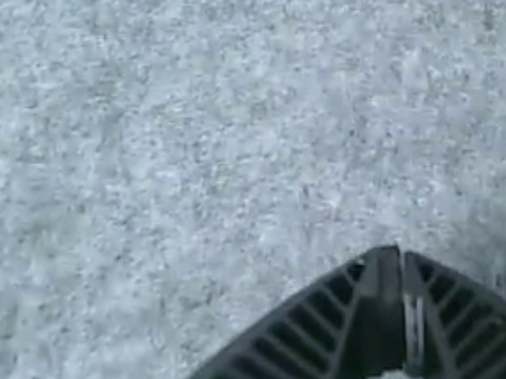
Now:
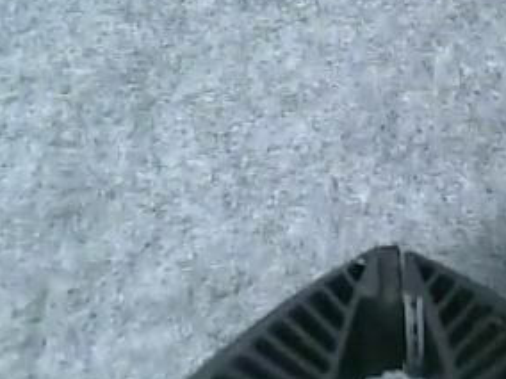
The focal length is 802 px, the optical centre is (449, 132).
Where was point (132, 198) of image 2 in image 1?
[102, 211]
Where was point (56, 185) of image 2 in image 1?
[24, 201]
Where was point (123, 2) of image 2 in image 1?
[89, 14]
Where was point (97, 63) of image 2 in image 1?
[63, 76]
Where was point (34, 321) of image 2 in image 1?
[5, 337]
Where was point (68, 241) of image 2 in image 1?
[38, 256]
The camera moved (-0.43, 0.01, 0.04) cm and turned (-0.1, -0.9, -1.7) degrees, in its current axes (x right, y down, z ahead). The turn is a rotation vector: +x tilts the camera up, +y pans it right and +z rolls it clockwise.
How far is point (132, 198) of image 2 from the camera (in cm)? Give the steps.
Same point in image 1: (102, 211)
Lens distortion: small
Without the rotation = (102, 211) rotated by (0.1, 0.9, 1.7) degrees = (115, 199)
Parallax in x = 115 - 132 = -17 px
Pixels from centre = 115 - 449 = -334 px
Depth = (focal length · move right - pixels from centre · move ahead) / parallax = (802 · (-0.43) - (-334) · 0.04) / (-17) = (-344.86 - (-13.36)) / (-17) = -331.5 / (-17) = 19.5 cm
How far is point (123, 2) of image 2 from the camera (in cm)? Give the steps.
Same point in image 1: (89, 14)
Lens distortion: small
Without the rotation = (89, 14) rotated by (0.1, 0.9, 1.7) degrees = (108, 3)
Parallax in x = 108 - 123 = -15 px
Pixels from centre = 108 - 449 = -341 px
Depth = (focal length · move right - pixels from centre · move ahead) / parallax = (802 · (-0.43) - (-341) · 0.04) / (-15) = (-344.86 - (-13.64)) / (-15) = -331.22 / (-15) = 22.1 cm
